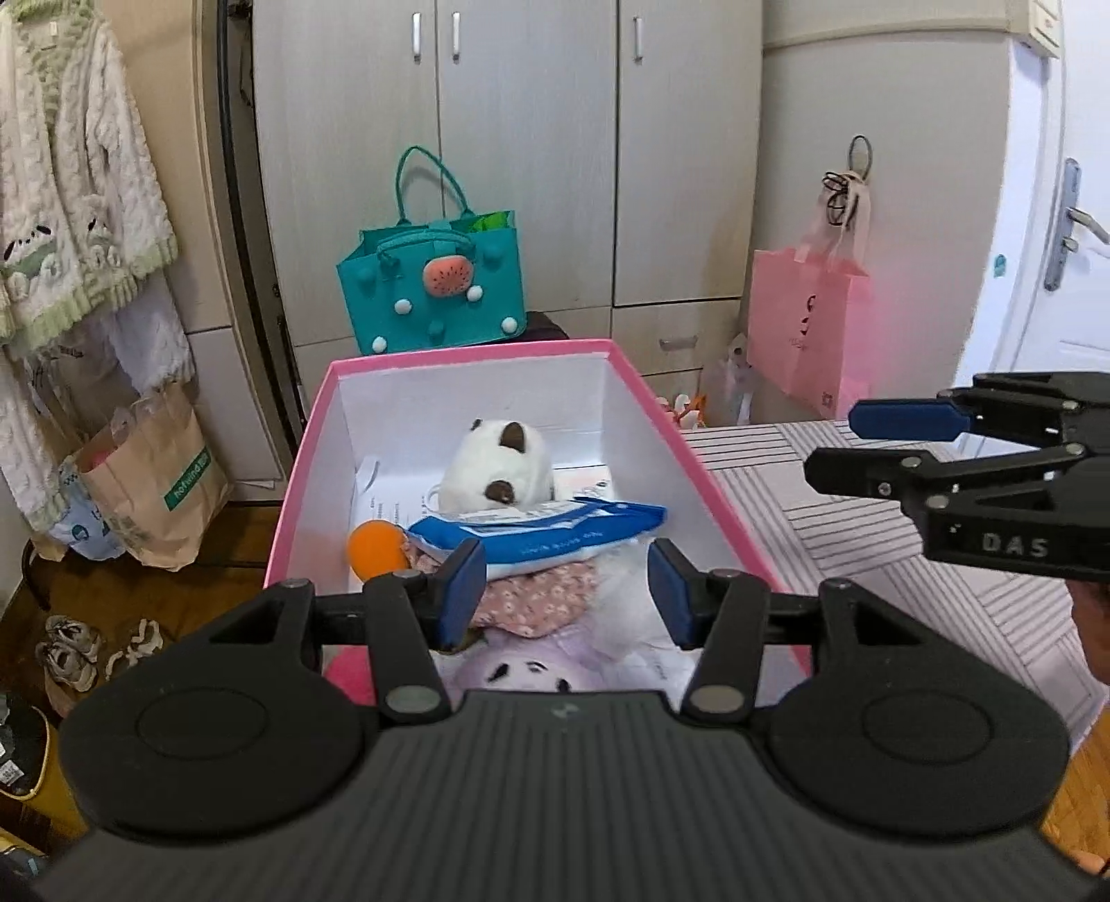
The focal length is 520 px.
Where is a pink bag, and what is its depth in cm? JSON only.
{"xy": [809, 327], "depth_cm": 85.1}
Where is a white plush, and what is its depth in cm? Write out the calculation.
Position in the image: (497, 462)
Endpoints: (447, 468), (550, 460)
Size in pixels = sqrt((550 - 447)**2 + (468 - 460)**2) = 103 px
Actual size ~ 6.7 cm
Distance from the camera = focal length * actual size / size in pixels = 520 * 6.7 / 103 = 33.8 cm
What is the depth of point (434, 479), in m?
0.394
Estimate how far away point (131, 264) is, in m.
0.703
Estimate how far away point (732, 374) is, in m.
1.171
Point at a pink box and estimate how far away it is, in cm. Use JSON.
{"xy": [479, 351], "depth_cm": 35.8}
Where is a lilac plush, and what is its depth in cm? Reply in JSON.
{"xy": [528, 670], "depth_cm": 22.6}
